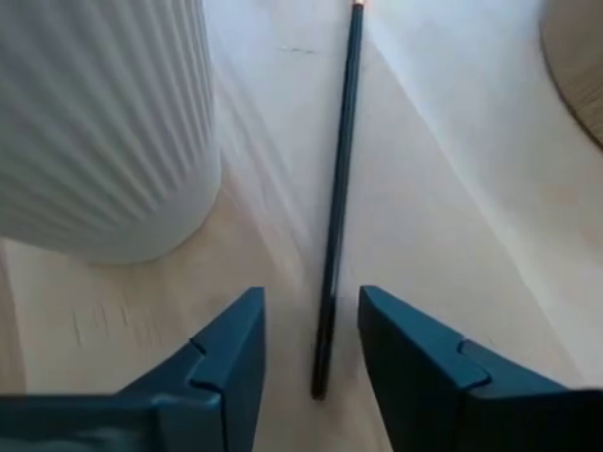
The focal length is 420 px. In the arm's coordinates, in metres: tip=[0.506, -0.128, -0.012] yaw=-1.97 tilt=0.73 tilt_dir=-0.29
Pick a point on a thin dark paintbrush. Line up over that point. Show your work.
Thin dark paintbrush: pixel (338, 192)
Going straight down, the gripper lands at: (320, 301)
Error right in the picture ≈ 0.005 m
Error up in the picture ≈ 0.026 m
Picture right, in the arm's axes = (cos(yaw), sin(yaw)) = (cos(-1.97), sin(-1.97)) = (-0.389, -0.921)
Picture up, in the arm's axes = (-sin(yaw), cos(yaw)) = (0.921, -0.389)
Move = error right · picture right + error up · picture up = 0.005 · (-0.389, -0.921) + 0.026 · (0.921, -0.389) = (0.022, -0.015) m
Target = tip + move = (0.506, -0.128) + (0.022, -0.015) = (0.528, -0.143) m
Length of the move = √(0.022² + (-0.015)²) = 0.027 m
Lined up to begin with (within 0.02 m)? 0.027 ≥ 0.02, so no
